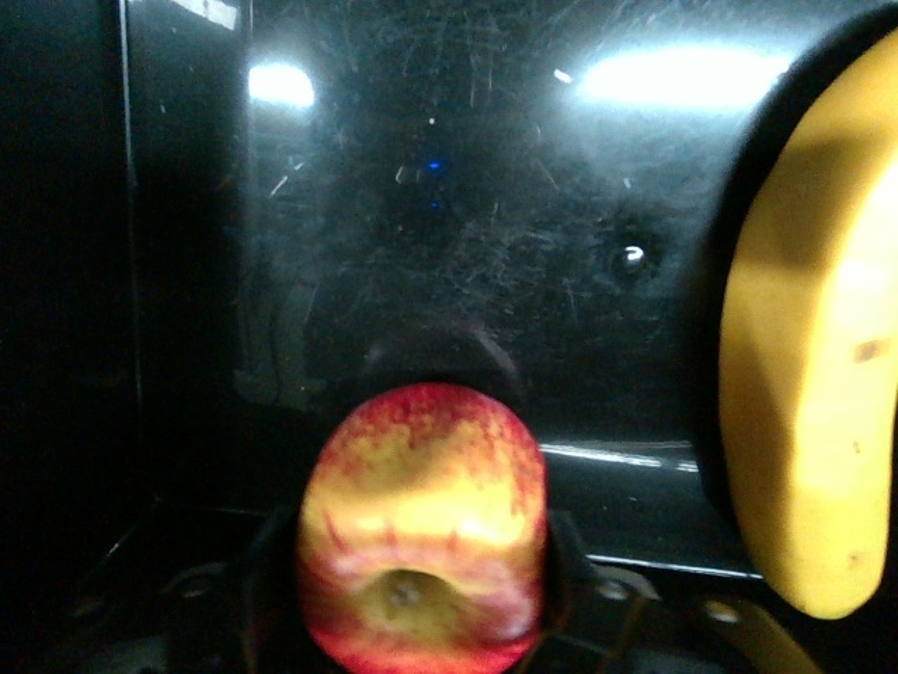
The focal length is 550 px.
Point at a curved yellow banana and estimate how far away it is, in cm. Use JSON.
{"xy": [808, 330], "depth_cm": 12.9}
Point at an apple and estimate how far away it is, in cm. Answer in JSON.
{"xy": [423, 532], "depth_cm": 11.8}
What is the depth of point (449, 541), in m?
0.12
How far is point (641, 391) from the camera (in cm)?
17.5
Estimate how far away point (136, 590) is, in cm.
16.2
